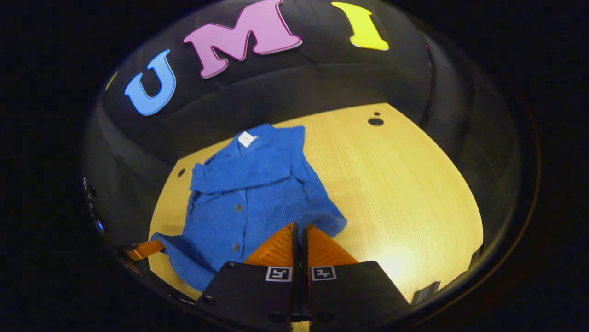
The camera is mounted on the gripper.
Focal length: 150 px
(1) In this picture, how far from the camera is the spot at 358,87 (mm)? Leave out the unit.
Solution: 425
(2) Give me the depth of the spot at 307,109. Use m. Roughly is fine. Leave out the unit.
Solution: 0.51
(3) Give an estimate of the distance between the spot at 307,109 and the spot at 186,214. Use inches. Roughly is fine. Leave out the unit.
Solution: 23
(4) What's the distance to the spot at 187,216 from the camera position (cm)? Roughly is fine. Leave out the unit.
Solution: 32
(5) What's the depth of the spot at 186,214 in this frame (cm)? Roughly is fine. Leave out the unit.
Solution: 33
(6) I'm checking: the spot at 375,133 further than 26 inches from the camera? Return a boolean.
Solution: false
